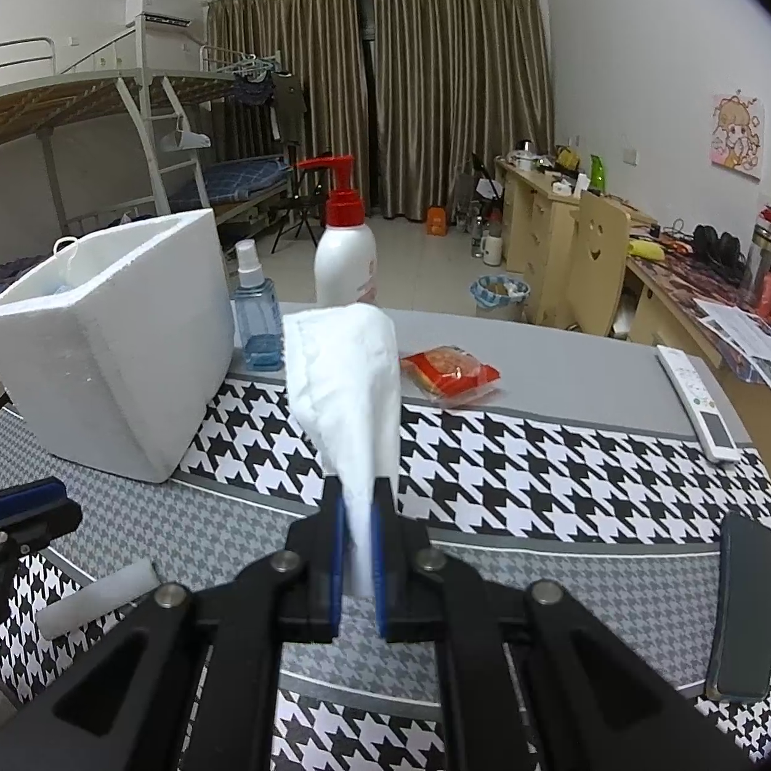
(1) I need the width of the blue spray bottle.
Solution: 1.7 inches
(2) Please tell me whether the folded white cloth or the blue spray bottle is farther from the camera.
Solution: the blue spray bottle
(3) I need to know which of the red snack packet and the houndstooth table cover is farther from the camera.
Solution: the red snack packet
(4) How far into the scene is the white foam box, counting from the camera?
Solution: 7.9 inches
